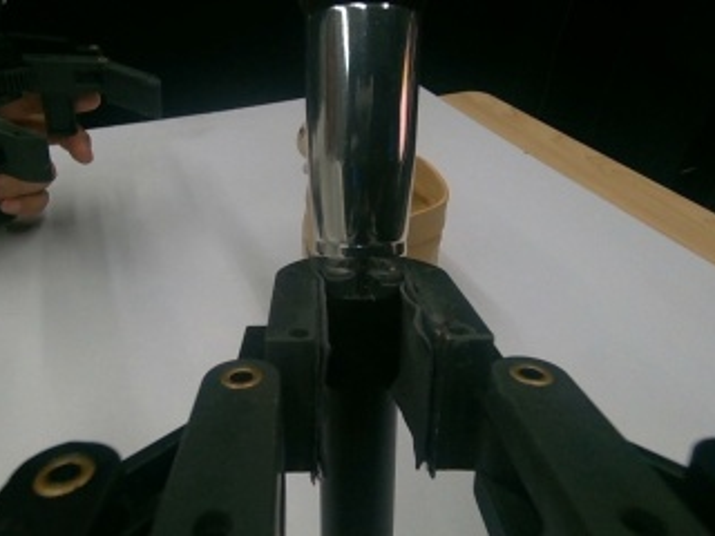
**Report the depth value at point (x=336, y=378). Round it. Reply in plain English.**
Around 8cm.

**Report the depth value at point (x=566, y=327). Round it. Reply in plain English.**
Around 29cm.

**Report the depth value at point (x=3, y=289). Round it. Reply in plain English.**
Around 28cm.

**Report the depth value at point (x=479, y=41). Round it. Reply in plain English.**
Around 135cm.

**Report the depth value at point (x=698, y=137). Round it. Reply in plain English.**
Around 134cm.

